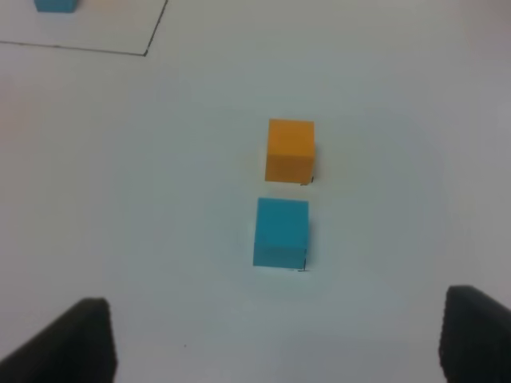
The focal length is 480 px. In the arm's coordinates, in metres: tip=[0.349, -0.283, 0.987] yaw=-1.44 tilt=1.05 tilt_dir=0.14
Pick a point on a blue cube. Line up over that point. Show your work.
Blue cube: at (282, 233)
Where the gripper would land: below the picture
Offset right in the picture: about 0.022 m
Offset up in the picture: about 0.149 m
Picture right, in the arm's axes = (cos(yaw), sin(yaw)) = (cos(-1.44), sin(-1.44)) = (0.130, -0.991)
Picture up, in the arm's axes = (-sin(yaw), cos(yaw)) = (0.991, 0.130)
Move = offset right * picture right + offset up * picture up = 0.022 * (0.130, -0.991) + 0.149 * (0.991, 0.130) = (0.151, -0.002) m
Target = tip + move = (0.349, -0.283) + (0.151, -0.002) = (0.500, -0.285) m
Length of the move = sqrt(0.151^2 + (-0.002)^2) = 0.151 m
Lined up before moving (within 0.02 m)? 0.151 >= 0.02, so no
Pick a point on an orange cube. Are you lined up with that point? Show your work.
Orange cube: at (289, 149)
Where the gripper would land: below the picture
Offset right in the picture: about 0.031 m
Offset up in the picture: about 0.229 m
Picture right, in the arm's axes = (cos(yaw), sin(yaw)) = (cos(-1.44), sin(-1.44)) = (0.130, -0.991)
Picture up, in the arm's axes = (-sin(yaw), cos(yaw)) = (0.991, 0.130)
Move = offset right * picture right + offset up * picture up = 0.031 * (0.130, -0.991) + 0.229 * (0.991, 0.130) = (0.231, -0.001) m
Target = tip + move = (0.349, -0.283) + (0.231, -0.001) = (0.580, -0.284) m
Length of the move = sqrt(0.231^2 + (-0.001)^2) = 0.231 m
Lined up (within 0.02 m)? 0.231 >= 0.02, so no
